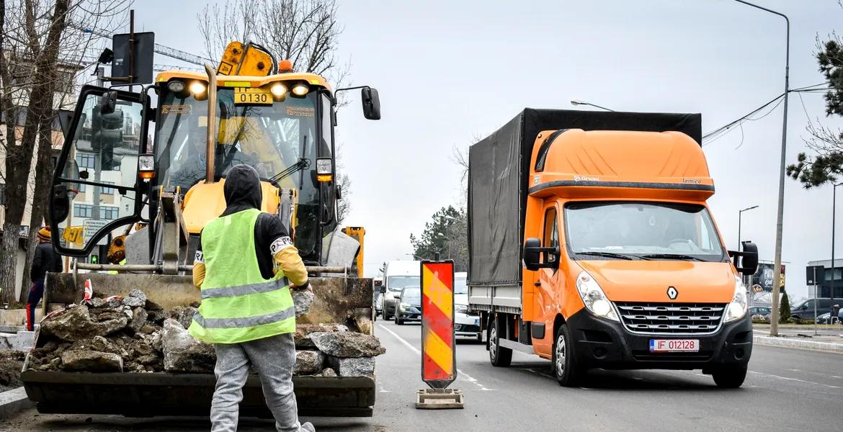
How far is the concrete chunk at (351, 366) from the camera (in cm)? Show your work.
Opposite edges: (329, 366), (375, 366)
Actual size ~ 35.2 cm
Size in pixels = 375 - 329 = 46 px
Focal length ~ 1050 px
Depth = focal length * actual size / size in pixels = 1050 * 35.2 / 46 = 803.5 cm
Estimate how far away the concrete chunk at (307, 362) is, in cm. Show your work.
Opposite edges: (295, 362), (324, 362)
Actual size ~ 21.7 cm
Size in pixels = 324 - 295 = 29 px
Depth = focal length * actual size / size in pixels = 1050 * 21.7 / 29 = 785.7 cm
